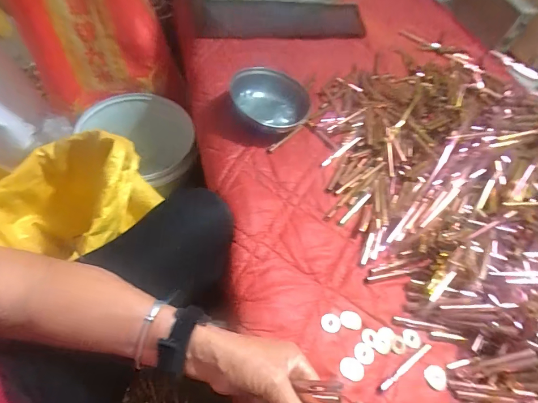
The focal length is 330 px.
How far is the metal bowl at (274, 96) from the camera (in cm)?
59.3
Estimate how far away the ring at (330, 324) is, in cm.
42.3
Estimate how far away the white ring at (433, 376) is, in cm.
40.0
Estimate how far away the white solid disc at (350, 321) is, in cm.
42.9
